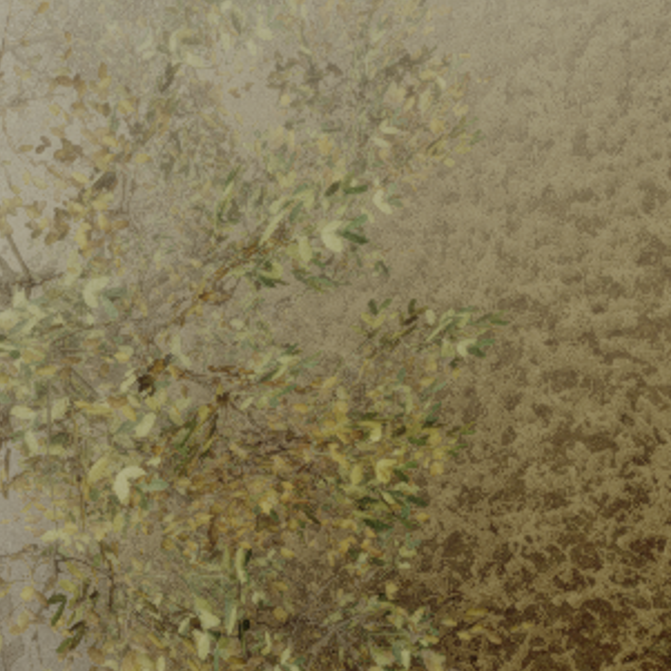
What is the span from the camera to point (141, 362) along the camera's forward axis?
4424 millimetres

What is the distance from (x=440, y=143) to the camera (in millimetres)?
9190

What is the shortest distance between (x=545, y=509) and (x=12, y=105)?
30.2 ft

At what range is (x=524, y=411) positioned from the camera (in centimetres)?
1190

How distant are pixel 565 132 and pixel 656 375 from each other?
4948 mm

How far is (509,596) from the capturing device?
10.8 meters

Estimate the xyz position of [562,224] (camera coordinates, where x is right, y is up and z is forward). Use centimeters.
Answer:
(378, 184, 1387)

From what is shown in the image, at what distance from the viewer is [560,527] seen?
10680 millimetres

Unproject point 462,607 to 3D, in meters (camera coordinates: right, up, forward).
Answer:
(1.74, -3.97, 10.50)

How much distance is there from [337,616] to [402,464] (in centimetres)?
442

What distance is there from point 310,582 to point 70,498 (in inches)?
251

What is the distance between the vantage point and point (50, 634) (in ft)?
42.3

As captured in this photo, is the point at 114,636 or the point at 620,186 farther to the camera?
the point at 620,186

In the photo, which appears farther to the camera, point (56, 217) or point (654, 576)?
point (654, 576)

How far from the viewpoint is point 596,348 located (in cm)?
1237

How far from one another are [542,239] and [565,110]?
8.58ft

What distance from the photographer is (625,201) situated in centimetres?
1336

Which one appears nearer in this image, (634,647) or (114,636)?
(114,636)

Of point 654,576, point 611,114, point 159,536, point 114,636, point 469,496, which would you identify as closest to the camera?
point 114,636

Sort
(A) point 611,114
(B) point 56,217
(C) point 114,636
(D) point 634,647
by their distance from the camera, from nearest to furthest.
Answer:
(B) point 56,217 < (C) point 114,636 < (D) point 634,647 < (A) point 611,114

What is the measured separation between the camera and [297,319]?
15232 mm

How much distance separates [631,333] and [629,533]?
3.32m

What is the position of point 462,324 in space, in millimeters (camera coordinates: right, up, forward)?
(1127, 59, 7261)
